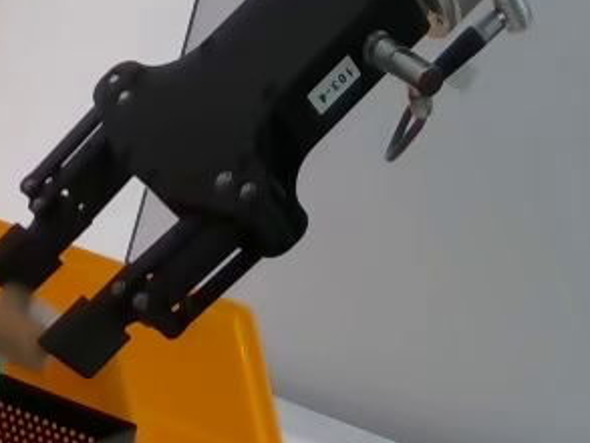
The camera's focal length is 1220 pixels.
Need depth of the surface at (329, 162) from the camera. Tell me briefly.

The camera is 0.894 meters from the surface at (329, 162).

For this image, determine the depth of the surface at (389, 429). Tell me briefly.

That's 0.884 meters.

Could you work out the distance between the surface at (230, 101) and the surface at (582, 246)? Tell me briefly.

Straight line: 0.525 meters.

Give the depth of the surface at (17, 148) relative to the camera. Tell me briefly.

It's 0.766 meters away.

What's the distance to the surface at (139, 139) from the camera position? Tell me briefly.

The depth is 0.377 meters.

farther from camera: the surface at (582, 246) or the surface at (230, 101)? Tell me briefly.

The surface at (582, 246) is more distant.

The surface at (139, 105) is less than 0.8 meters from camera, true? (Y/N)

Y

